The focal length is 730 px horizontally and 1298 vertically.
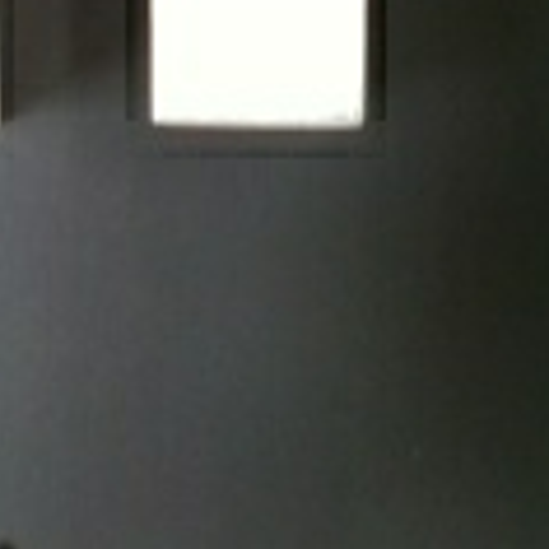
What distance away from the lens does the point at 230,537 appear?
5.46 inches

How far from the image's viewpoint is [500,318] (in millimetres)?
140

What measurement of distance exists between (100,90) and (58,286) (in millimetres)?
21

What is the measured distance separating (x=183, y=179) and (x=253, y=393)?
0.026m

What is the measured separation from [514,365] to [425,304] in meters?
0.019

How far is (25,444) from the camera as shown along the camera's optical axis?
5.25 inches

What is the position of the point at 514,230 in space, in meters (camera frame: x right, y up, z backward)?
(0.045, 0.005, -0.139)

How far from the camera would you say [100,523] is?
0.446 feet

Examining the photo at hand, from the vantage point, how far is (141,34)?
0.129 metres

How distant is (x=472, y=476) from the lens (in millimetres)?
142

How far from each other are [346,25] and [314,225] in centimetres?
3.8

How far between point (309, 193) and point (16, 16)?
54 millimetres

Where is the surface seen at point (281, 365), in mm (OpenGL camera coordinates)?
(1, -9, -137)

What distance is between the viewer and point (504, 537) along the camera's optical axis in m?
0.144

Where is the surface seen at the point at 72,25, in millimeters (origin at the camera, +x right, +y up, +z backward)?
(-35, 24, -128)

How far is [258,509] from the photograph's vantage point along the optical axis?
0.139 m

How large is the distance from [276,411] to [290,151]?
0.028m

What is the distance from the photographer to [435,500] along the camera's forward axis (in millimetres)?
142
